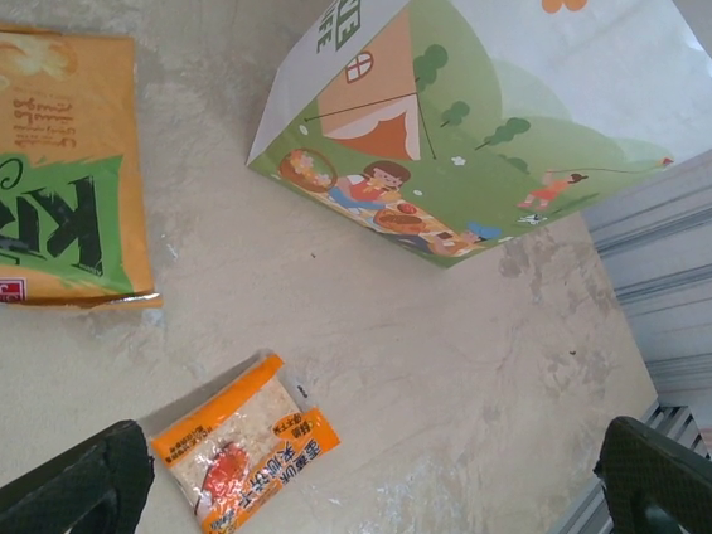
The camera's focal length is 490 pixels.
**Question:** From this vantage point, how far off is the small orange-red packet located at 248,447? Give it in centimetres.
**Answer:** Roughly 29.8 cm from the viewpoint.

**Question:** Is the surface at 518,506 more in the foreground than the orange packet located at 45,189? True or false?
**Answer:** false

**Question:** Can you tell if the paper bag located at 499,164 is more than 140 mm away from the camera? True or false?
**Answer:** true

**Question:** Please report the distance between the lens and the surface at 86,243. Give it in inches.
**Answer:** It's roughly 10.4 in from the lens.

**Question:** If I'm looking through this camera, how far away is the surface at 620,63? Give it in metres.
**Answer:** That's 0.221 m.

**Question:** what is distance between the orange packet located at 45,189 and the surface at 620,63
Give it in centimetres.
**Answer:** Around 29.0 cm.

